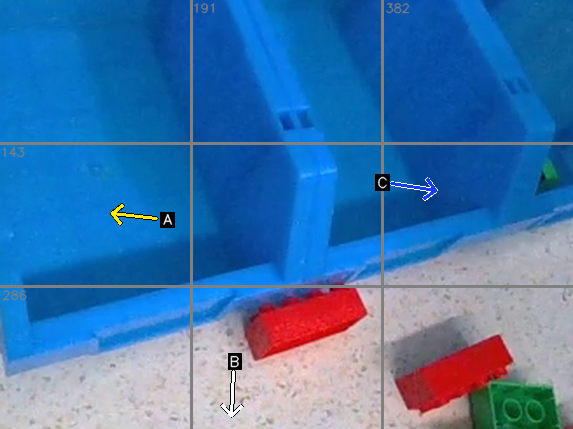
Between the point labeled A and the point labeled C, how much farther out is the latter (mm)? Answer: With the point labeled A set to zero depth, the point labeled C sits at 70 millimetres.
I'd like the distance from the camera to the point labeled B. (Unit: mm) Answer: The depth of the point labeled B is 377 millimetres.
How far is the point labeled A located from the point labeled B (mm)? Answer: The distance from the point labeled A to the point labeled B is 135 millimetres.
